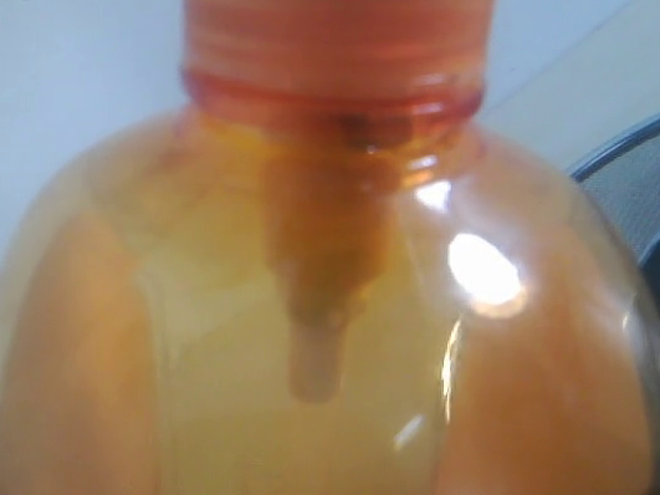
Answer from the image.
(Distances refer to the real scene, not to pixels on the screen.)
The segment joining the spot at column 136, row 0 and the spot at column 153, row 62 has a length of 33 mm.
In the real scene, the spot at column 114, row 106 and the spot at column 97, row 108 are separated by 9 mm, point to point.
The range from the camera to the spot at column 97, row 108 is 337 mm.
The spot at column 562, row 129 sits 378 mm from the camera.
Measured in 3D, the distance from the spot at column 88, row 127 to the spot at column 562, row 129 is 280 mm.
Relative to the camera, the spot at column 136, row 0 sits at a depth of 322 mm.
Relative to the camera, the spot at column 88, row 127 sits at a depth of 340 mm.
